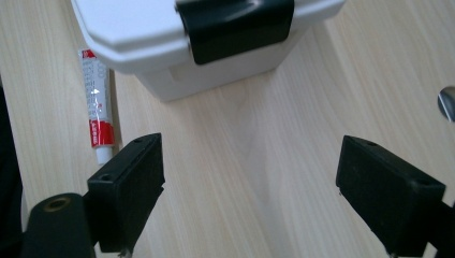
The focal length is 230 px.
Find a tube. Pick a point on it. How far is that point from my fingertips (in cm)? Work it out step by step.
Where the fingertips would meet: at (245, 142), depth ≈ 11.2 cm
Tube: at (97, 101), depth ≈ 24.5 cm
Ahead = object depth − fingertip depth = 24.5 − 11.2 = 13.3 cm
Right of the fingertips ≈ -14.6 cm
Down from the fingertips ≈ -3.5 cm
Straight-line distance = √(ahead² + right² + down²) = √(13.3² + (-14.6)² + (-3.5)²) = 20.1 cm
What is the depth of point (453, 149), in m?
0.29
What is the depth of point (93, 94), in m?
0.25
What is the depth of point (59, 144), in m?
0.25
